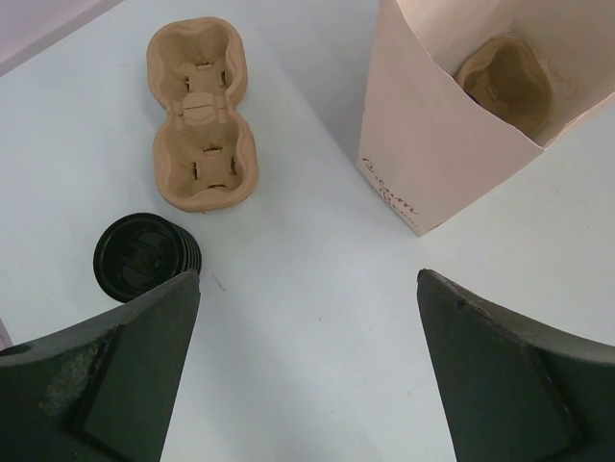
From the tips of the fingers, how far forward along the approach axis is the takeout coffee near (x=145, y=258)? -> approx. 142 mm
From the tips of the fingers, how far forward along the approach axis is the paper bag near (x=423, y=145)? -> approx. 125 mm
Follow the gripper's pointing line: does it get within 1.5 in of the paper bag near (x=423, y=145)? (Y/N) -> N
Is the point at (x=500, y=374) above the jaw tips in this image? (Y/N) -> N
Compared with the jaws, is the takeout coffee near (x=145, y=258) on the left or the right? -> left
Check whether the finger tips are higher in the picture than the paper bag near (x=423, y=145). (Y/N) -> N
